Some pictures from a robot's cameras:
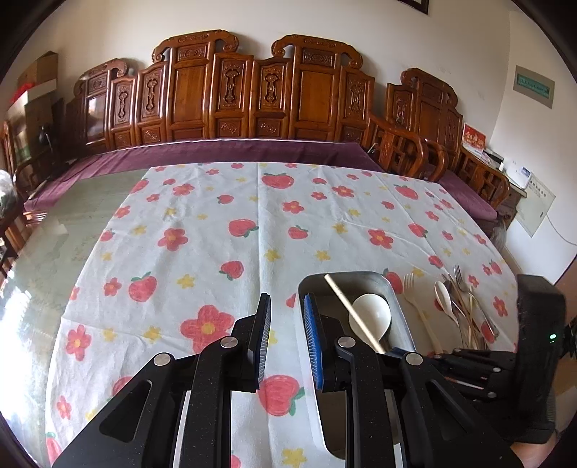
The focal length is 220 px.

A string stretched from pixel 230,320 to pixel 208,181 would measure 0.37 meters.
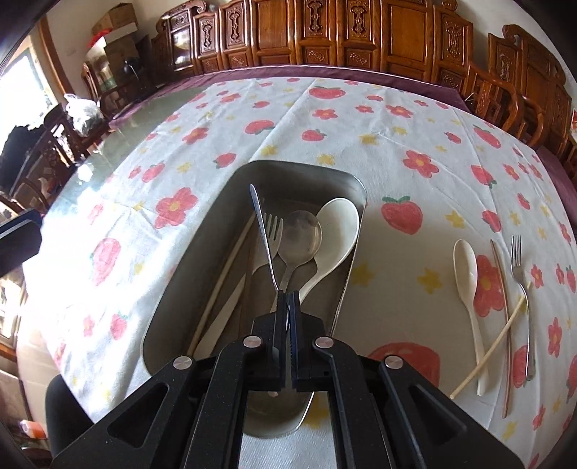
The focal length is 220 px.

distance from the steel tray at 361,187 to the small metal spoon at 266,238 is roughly 0.09 meters
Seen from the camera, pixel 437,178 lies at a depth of 0.24 meters.
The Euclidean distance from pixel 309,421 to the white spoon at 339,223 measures 0.17 meters.
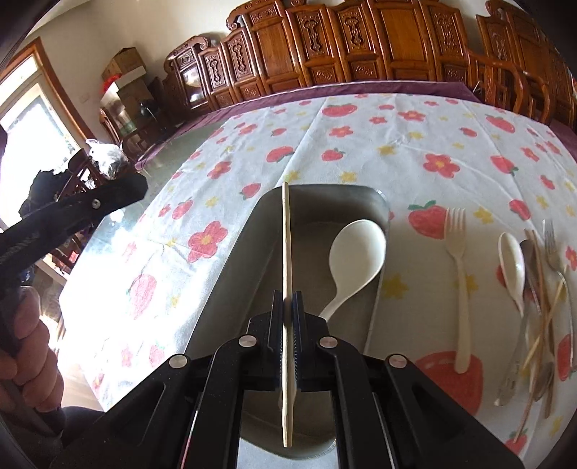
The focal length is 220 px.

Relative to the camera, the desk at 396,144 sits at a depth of 0.29 meters.
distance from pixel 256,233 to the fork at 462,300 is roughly 0.20 meters
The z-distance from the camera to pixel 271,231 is 0.23 meters.
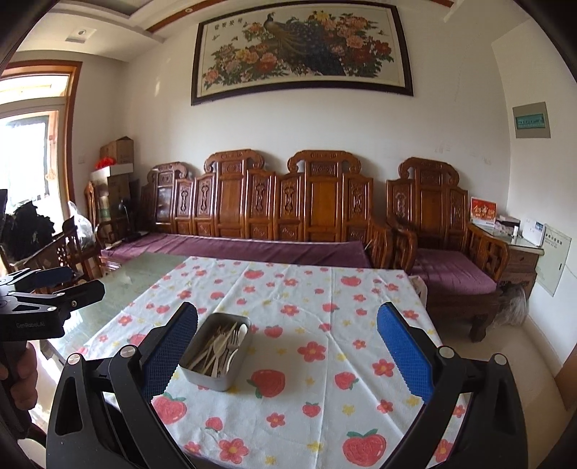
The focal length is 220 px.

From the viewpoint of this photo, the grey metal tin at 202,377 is 0.37 meters away.
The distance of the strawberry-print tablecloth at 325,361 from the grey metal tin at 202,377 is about 0.28 meters.
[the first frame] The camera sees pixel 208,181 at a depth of 0.50 meters.
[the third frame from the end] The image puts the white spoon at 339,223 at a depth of 0.19 meters.
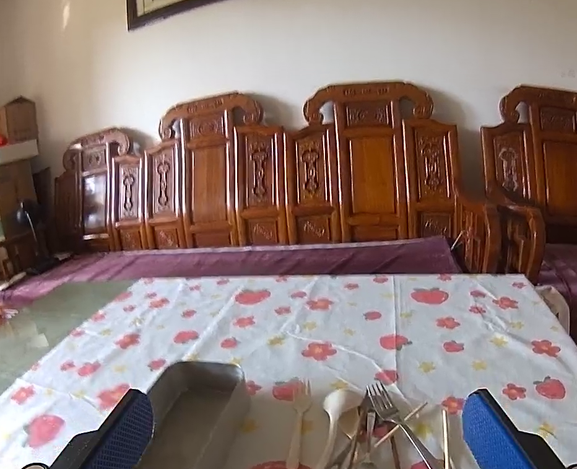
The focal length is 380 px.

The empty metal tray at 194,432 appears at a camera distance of 0.44 meters.
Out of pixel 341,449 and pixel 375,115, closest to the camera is pixel 341,449.
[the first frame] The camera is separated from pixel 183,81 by 0.89 meters.
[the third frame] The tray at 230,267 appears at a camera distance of 0.18 meters.
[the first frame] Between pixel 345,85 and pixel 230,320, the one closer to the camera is pixel 230,320.
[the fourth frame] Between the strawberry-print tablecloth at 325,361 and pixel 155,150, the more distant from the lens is pixel 155,150.
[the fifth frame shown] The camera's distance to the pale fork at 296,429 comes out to 0.43 meters.
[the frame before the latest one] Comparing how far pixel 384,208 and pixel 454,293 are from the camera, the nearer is pixel 454,293.
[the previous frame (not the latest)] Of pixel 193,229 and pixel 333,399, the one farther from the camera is pixel 193,229.
